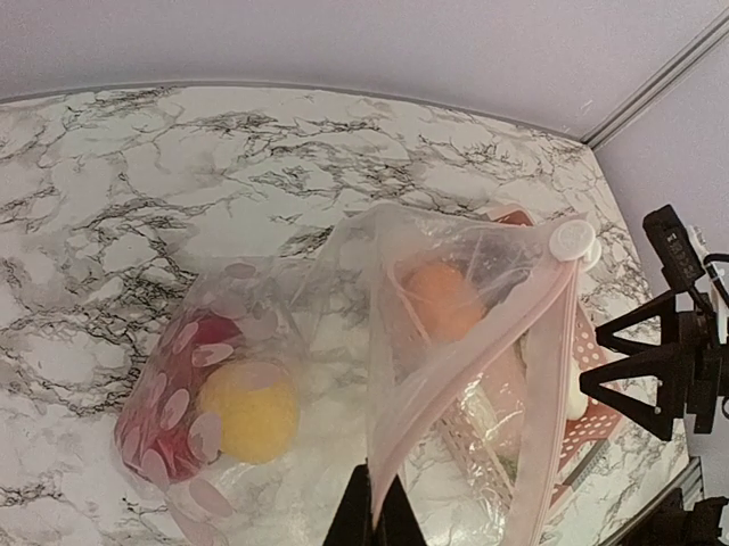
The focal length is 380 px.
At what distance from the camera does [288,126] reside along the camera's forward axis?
0.452 metres

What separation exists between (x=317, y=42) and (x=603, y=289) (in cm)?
57.5

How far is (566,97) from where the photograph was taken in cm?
61.2

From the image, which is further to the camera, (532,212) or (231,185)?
(532,212)

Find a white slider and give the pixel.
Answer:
[573, 240]

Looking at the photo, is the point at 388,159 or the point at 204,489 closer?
the point at 204,489

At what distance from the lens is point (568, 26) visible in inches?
17.84

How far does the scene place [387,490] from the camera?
0.077m

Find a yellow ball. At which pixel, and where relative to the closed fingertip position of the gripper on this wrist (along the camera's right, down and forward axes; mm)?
(250, 408), offset (-83, 34, 149)

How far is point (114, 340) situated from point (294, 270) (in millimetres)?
192

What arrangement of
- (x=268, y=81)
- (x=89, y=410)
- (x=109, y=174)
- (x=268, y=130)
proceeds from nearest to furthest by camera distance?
(x=89, y=410)
(x=109, y=174)
(x=268, y=130)
(x=268, y=81)

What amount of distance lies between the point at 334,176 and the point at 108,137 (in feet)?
0.933

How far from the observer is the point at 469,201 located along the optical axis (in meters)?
0.510

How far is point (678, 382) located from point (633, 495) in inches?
17.02

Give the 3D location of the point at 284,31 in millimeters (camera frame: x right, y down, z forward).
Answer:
(-113, -321, 416)

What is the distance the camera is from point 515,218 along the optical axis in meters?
0.424

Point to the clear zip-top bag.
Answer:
[343,375]

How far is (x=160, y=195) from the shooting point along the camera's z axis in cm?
36.2

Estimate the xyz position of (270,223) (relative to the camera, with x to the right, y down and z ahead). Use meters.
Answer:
(-0.107, -0.060, 0.395)

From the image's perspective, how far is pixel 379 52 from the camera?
1.577 feet

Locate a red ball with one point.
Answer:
(172, 387)
